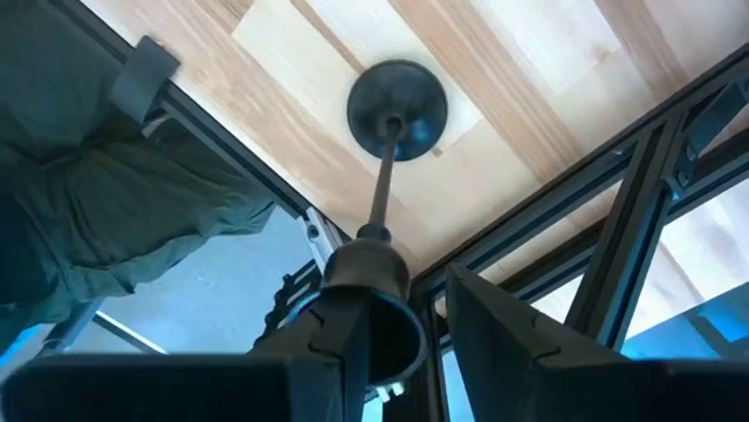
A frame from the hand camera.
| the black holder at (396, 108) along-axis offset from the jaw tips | 0.157 metres. |
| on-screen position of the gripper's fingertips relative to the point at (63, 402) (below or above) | Above. |
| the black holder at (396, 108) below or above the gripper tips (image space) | Above. |
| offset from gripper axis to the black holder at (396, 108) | Right 0.002 metres; up 0.033 metres. |
